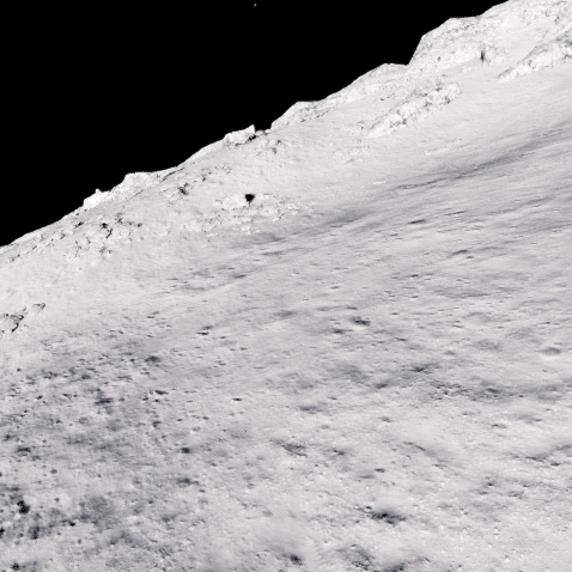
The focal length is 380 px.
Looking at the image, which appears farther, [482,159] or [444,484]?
[482,159]

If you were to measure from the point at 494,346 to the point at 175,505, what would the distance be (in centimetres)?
1027

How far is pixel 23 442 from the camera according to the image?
1539 cm

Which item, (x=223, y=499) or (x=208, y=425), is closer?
(x=223, y=499)

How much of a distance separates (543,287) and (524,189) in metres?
10.2

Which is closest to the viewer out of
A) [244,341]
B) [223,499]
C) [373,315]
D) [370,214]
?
[223,499]

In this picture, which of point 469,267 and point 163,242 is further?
point 163,242

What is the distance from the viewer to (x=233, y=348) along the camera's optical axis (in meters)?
16.4

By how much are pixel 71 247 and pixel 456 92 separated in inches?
1791

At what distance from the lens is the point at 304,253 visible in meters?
24.7

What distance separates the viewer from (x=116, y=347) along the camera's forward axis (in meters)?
21.3

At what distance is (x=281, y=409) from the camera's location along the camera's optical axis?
12.0 metres

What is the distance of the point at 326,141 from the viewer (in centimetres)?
4682

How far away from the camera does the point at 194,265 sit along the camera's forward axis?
30670 millimetres

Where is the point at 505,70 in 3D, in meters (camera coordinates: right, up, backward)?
(25.73, 25.03, -45.09)

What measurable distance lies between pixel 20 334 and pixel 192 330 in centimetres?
1830

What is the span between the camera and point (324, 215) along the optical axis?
31.5m

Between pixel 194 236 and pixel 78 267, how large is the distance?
37.3ft

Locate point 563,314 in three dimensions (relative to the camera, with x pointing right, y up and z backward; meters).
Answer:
(8.66, -0.88, -11.31)

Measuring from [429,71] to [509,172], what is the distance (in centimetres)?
3743

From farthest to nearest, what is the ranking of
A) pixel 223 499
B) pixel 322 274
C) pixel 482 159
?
pixel 482 159 → pixel 322 274 → pixel 223 499

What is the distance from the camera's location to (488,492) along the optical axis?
24.7 feet

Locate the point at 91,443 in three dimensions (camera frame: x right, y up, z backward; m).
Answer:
(-6.83, -5.60, -13.66)
